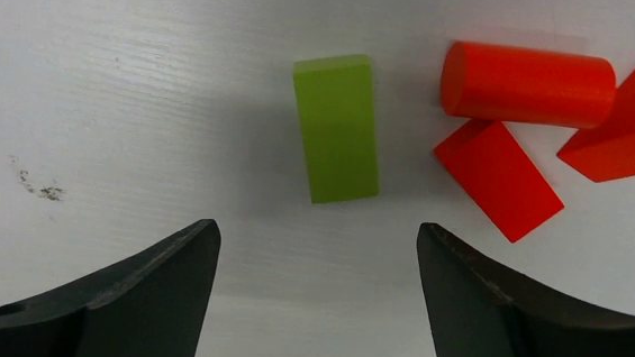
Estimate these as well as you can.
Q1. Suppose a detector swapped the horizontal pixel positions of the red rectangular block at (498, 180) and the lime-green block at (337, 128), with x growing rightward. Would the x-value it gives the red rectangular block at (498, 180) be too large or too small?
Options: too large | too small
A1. too small

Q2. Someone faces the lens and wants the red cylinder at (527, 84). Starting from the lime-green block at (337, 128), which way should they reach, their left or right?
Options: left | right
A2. left

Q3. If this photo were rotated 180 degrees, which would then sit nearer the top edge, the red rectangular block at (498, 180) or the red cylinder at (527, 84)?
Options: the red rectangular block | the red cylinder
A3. the red rectangular block

